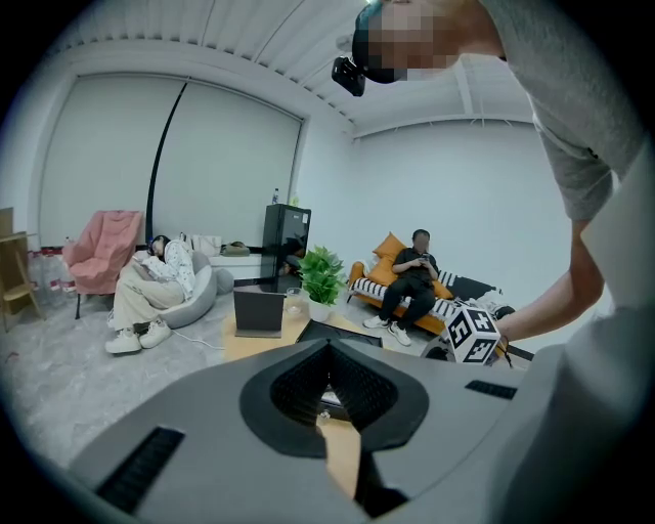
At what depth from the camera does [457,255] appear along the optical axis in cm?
152.2

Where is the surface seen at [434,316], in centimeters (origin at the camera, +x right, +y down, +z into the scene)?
(94.2, 45.6, 115.4)

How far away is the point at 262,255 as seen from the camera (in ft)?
5.966

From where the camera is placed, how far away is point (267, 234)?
5.558 ft

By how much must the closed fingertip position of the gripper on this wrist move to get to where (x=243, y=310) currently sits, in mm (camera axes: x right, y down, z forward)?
(-276, 96, 345)

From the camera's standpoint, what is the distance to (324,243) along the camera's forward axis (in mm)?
2607

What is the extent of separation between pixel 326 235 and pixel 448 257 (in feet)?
5.987

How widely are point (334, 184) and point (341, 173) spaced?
28.5 cm

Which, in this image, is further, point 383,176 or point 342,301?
point 383,176

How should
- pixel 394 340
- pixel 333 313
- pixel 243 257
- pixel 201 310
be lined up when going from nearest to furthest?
pixel 333 313, pixel 201 310, pixel 394 340, pixel 243 257

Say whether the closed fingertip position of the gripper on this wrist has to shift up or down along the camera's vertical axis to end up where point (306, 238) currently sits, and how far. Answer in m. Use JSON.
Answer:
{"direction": "up", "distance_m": 0.349}

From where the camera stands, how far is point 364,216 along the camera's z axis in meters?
2.444

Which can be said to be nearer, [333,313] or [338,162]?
[333,313]

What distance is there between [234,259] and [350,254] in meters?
1.806

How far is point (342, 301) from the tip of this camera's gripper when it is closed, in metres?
1.941

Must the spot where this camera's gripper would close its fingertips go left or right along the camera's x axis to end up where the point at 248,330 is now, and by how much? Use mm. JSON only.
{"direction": "left", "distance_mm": 279}

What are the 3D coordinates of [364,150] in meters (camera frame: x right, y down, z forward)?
(0.689, -2.030, 2.363)

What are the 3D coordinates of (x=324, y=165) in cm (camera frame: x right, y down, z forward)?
(-1.9, -156.6, 219.9)

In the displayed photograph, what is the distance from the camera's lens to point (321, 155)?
6.945ft

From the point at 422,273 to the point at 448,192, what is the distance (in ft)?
3.708

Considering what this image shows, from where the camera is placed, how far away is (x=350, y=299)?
2.090 meters

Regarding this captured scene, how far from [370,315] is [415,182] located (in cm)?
188.4

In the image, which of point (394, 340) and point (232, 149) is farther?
point (232, 149)

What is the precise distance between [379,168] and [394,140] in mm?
532

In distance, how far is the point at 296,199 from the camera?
1693mm

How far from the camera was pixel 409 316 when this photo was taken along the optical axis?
1254 mm

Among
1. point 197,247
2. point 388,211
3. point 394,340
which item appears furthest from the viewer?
point 388,211
